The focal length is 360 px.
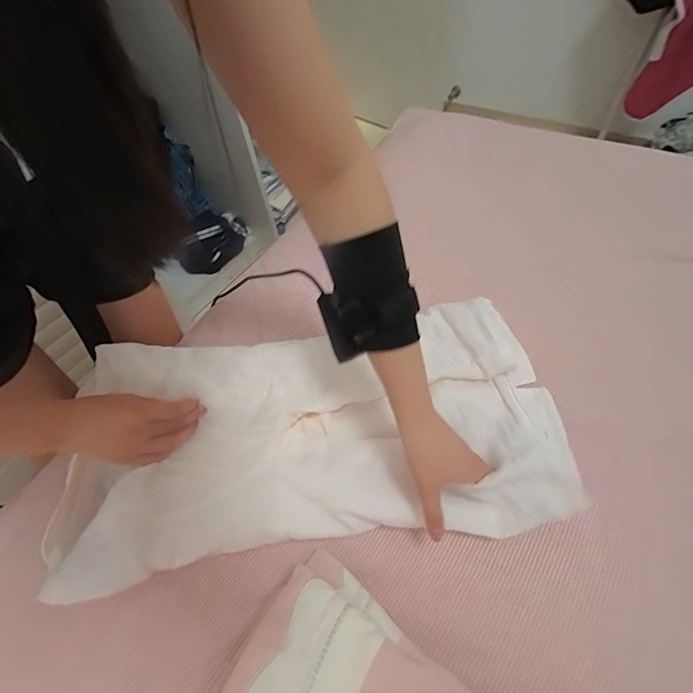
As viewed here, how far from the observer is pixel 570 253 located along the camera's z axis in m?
0.788

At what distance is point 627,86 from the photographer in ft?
3.846

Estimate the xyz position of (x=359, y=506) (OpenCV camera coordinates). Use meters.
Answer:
(0.014, 0.168, 0.381)

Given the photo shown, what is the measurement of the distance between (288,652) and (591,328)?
876mm

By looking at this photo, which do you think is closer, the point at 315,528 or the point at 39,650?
the point at 315,528

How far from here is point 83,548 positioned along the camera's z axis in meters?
0.339

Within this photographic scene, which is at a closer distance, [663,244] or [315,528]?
[315,528]

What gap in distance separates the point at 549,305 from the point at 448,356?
545 mm

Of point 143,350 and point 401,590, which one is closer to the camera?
point 401,590

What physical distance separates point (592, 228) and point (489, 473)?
642mm

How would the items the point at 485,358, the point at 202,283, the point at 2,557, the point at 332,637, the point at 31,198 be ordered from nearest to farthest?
the point at 332,637 → the point at 31,198 → the point at 485,358 → the point at 2,557 → the point at 202,283

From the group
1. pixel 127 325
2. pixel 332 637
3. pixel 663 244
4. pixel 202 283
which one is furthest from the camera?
pixel 202 283

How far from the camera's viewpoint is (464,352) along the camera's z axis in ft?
1.577

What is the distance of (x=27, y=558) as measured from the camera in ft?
2.571

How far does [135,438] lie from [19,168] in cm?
26.9

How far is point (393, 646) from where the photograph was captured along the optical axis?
1.021ft

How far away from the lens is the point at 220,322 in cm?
59.5

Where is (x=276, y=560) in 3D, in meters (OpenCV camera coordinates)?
(-0.073, 0.224, 0.382)

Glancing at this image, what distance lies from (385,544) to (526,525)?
14.6 centimetres

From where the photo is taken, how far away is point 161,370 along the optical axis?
480 millimetres

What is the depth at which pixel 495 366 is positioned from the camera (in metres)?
0.459

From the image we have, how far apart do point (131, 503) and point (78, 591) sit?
0.077 meters

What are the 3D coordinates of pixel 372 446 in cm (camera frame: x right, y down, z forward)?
(3.1, 11.6, 42.5)
